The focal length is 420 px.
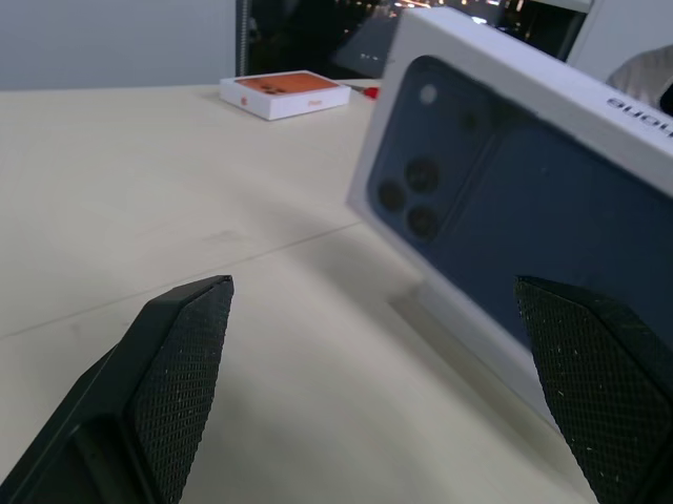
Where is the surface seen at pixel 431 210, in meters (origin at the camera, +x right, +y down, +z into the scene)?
(0.047, -0.022, 0.208)

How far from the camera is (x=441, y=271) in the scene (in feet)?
0.708

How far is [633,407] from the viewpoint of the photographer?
63 millimetres

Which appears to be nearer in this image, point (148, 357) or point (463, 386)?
point (148, 357)

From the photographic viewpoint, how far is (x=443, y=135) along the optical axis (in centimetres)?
19.1

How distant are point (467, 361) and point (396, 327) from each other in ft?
0.155

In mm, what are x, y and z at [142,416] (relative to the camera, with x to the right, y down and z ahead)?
(-28, 24, 59)

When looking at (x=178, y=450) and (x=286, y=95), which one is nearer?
(x=178, y=450)

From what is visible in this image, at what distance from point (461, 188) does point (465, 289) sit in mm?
51

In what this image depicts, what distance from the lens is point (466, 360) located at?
250 mm

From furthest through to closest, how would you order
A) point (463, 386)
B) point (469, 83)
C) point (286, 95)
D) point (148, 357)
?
point (286, 95) > point (463, 386) > point (469, 83) > point (148, 357)

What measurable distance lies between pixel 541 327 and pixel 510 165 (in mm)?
99

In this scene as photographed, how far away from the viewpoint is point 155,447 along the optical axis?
6.2 centimetres

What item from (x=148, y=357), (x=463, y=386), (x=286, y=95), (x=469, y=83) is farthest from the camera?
(x=286, y=95)

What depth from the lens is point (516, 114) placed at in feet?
0.534

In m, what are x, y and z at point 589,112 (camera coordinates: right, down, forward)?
(0.089, -0.050, 0.143)

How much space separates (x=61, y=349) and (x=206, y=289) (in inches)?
6.69

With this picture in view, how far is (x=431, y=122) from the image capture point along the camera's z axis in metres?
0.193

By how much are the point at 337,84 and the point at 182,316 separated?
644mm

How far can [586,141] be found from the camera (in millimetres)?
147

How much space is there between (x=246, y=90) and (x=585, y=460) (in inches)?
22.13

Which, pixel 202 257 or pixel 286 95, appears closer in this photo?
pixel 202 257

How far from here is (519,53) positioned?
0.552 ft
